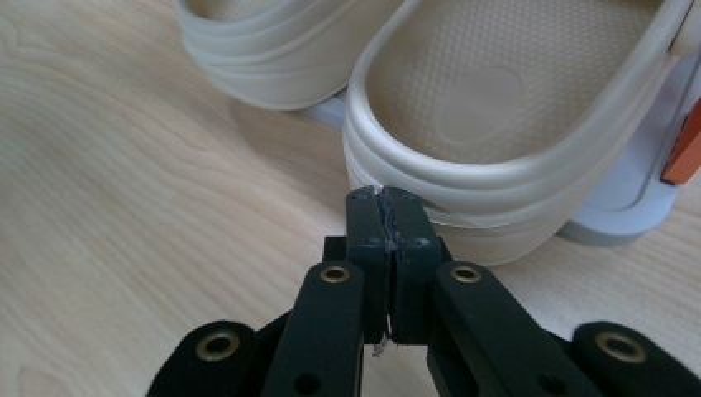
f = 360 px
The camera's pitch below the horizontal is 62°.
